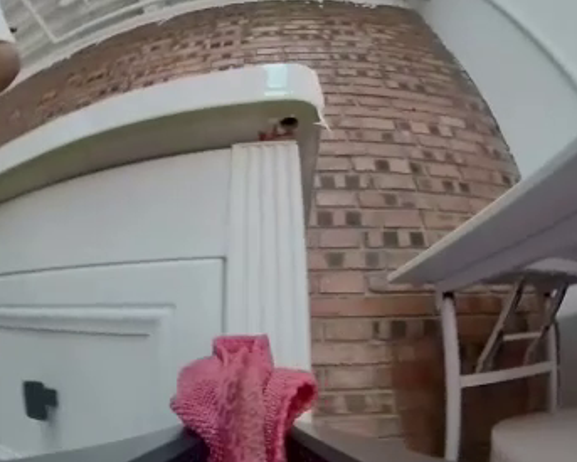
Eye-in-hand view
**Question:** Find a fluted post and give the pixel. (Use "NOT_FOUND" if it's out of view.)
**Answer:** (268, 246)

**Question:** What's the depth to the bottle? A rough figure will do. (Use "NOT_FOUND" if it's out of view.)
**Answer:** NOT_FOUND

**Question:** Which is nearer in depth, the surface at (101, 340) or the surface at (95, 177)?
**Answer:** The surface at (101, 340).

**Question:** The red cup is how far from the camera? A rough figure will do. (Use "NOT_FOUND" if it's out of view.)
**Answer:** NOT_FOUND

